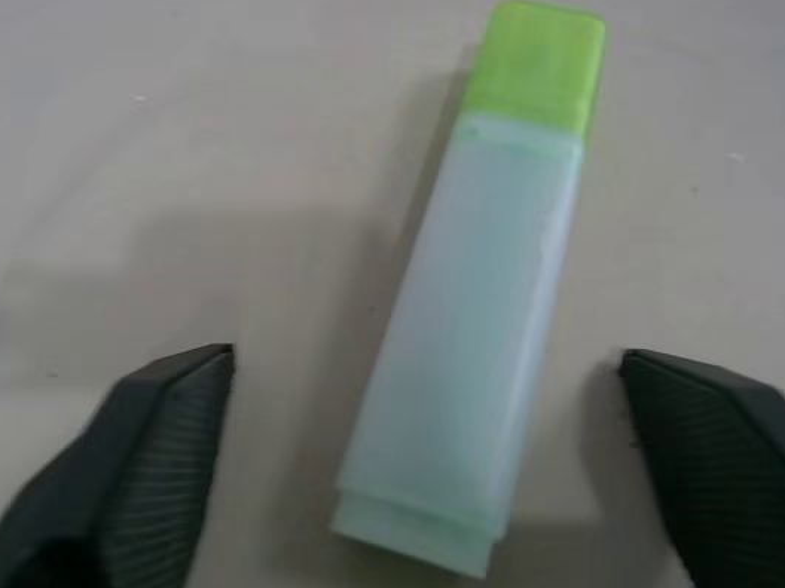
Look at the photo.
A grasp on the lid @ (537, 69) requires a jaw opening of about 2.1 cm.
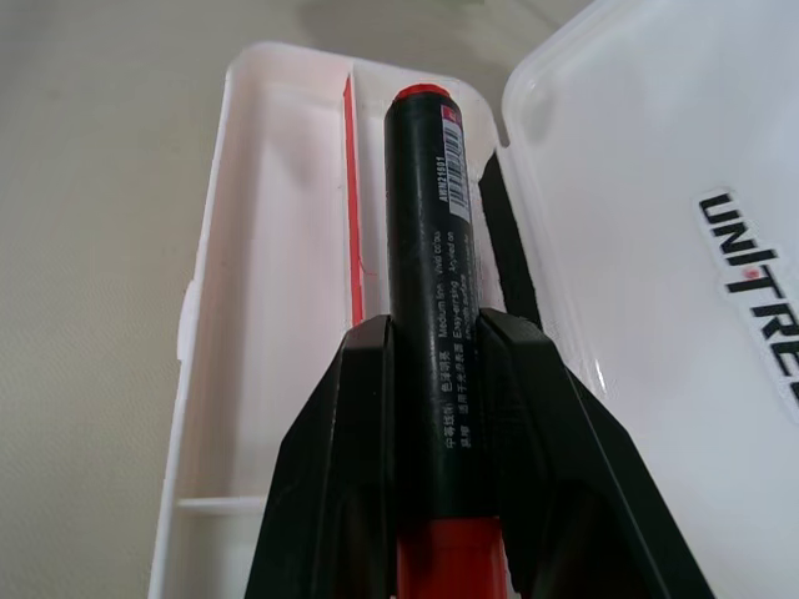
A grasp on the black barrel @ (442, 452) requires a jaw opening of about 1.6 cm.
